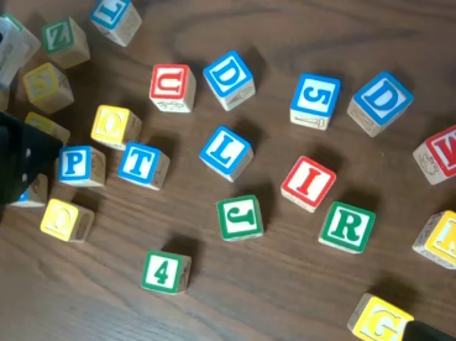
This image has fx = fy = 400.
the yellow-faced cube near x=116, y=124 est. width = 1.5 inches
object width the red-edged block near x=308, y=183 = 1.1 inches
the yellow cube near x=377, y=323 range from camera = 10.6 inches
the yellow letter block near x=67, y=221 width (real) = 1.6 inches
